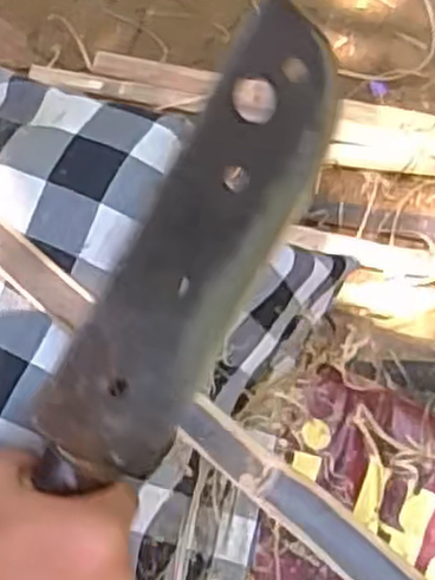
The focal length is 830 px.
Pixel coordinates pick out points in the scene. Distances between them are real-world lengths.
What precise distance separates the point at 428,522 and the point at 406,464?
0.043 metres

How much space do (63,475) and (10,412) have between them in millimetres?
47

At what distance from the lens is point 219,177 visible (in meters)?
0.361

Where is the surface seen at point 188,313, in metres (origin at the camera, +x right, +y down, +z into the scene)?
(-0.013, 0.010, 0.371)

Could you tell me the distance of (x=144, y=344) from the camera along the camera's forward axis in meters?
0.366

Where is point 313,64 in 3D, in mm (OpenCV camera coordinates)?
(41, -99, 371)

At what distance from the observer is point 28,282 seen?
0.396 m

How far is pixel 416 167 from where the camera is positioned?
1.146m

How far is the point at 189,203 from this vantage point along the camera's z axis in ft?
1.170

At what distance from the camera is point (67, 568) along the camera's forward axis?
1.081 feet

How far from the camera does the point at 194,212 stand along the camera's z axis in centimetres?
35.9

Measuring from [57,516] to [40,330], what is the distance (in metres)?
0.096

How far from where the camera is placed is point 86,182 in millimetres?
400

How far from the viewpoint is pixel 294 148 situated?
378 millimetres

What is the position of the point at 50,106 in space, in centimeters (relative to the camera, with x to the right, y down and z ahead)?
(-8.6, -9.4, 42.2)
